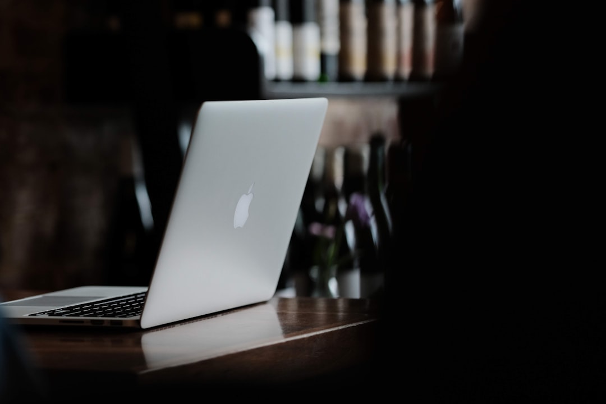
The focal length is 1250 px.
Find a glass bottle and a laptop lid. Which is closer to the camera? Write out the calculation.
Glass bottle: at (377, 218), depth ≈ 203.7 cm
Laptop lid: at (233, 207), depth ≈ 117.3 cm
Comparison: 117.3 < 203.7
Closer to the camera: laptop lid
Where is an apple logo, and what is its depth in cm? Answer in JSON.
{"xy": [243, 208], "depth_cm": 119.0}
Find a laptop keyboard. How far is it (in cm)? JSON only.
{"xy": [101, 307], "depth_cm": 120.2}
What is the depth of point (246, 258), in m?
1.234
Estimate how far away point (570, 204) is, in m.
0.786
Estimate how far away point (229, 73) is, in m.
2.104
